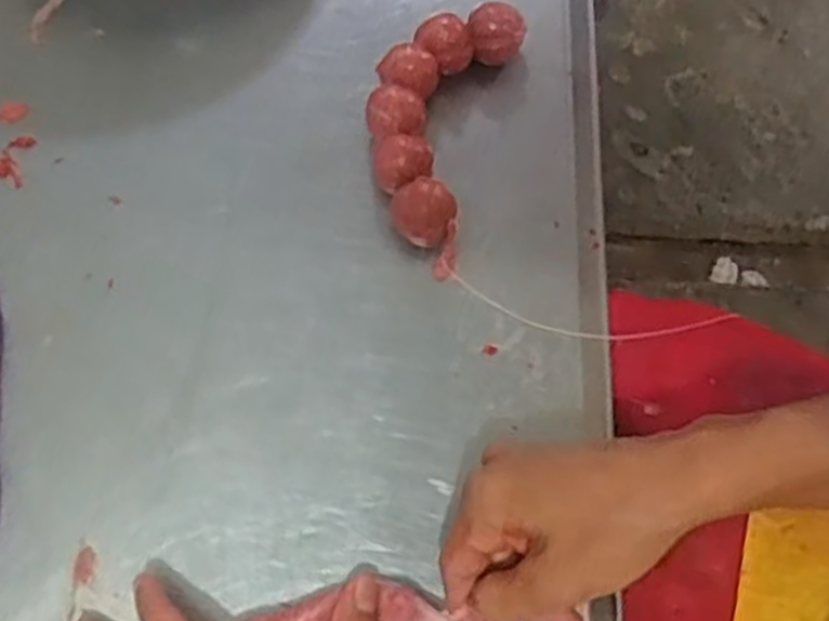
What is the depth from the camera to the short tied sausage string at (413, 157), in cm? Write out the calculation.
Edge pixels: (493, 1), (414, 250)
Physical size parallel to the image plane ≈ 16.4 cm
Size in pixels = √((493 − 414)² + (250 − 1)²) = 261 px
Focal length ≈ 860 px
Distance from the camera = focal length × physical size / size in pixels = 860 × 16.4 / 261 = 54.0 cm
